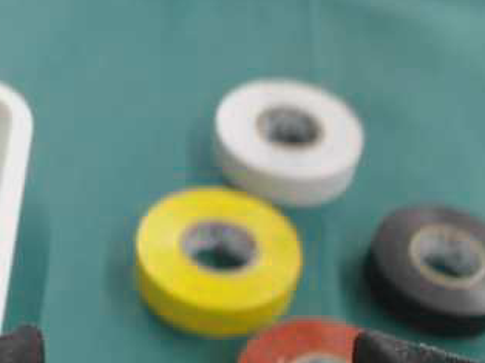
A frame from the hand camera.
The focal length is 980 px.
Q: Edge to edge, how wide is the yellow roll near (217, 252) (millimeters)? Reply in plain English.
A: From the image, the width of the yellow roll near (217, 252) is estimated at 72 millimeters.
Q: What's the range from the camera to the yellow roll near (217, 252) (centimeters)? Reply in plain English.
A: From where the picture was taken, the yellow roll near (217, 252) is about 44.9 centimeters away.
